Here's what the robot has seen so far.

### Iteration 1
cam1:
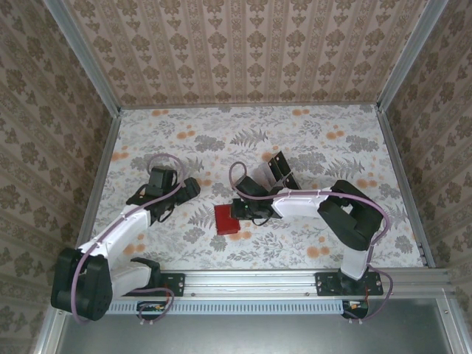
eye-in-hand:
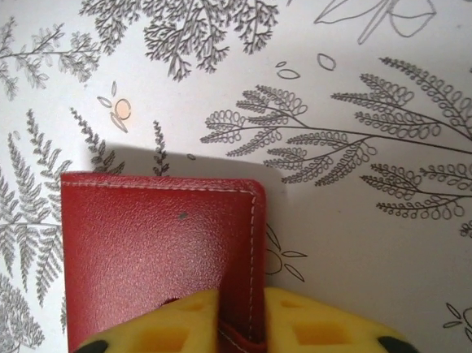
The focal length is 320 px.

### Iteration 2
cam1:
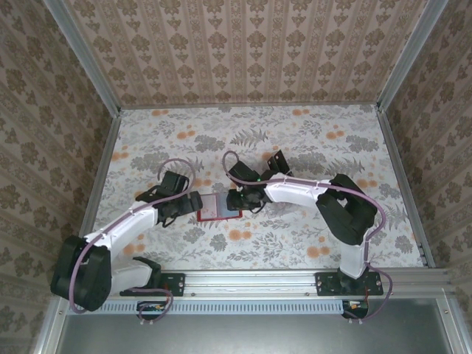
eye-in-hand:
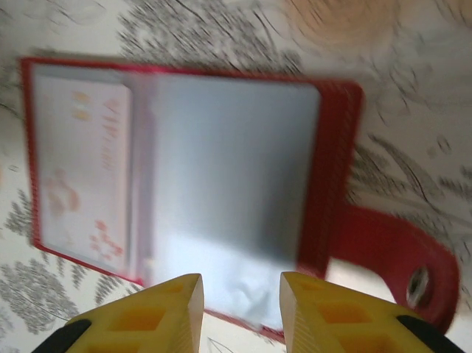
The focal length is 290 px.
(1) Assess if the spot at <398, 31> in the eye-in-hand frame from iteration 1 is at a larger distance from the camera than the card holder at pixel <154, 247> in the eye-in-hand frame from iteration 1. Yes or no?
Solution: No
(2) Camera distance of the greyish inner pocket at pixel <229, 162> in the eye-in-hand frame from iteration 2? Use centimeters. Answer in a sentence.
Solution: The greyish inner pocket at pixel <229, 162> in the eye-in-hand frame from iteration 2 sits 11.7 centimeters from the camera.
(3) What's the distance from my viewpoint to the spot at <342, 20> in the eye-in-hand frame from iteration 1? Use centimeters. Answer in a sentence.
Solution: From the look of it, the spot at <342, 20> in the eye-in-hand frame from iteration 1 is 7.8 centimeters from the camera.
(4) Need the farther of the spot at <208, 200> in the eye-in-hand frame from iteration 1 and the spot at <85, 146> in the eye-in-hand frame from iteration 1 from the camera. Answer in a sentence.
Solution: When the spot at <208, 200> in the eye-in-hand frame from iteration 1 and the spot at <85, 146> in the eye-in-hand frame from iteration 1 are compared by camera distance, the farther is the spot at <85, 146> in the eye-in-hand frame from iteration 1.
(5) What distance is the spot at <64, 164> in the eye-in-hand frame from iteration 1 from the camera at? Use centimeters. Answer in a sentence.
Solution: The spot at <64, 164> in the eye-in-hand frame from iteration 1 sits 13.3 centimeters from the camera.
